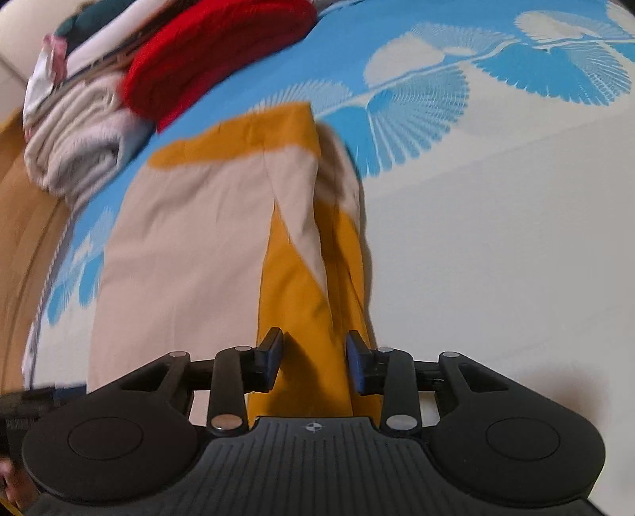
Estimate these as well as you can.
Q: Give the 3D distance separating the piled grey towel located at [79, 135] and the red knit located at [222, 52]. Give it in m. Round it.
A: 0.54 meters
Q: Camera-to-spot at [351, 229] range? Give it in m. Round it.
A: 0.21 meters
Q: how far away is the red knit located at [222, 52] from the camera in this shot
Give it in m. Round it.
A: 0.59 meters
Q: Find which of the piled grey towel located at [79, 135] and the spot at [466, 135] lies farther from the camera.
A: the piled grey towel located at [79, 135]
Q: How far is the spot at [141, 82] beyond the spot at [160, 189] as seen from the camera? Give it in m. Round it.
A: 0.31 meters
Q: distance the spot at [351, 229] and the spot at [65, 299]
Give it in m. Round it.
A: 0.80 meters
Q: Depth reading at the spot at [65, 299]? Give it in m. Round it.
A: 0.59 meters
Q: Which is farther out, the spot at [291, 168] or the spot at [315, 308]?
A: the spot at [291, 168]
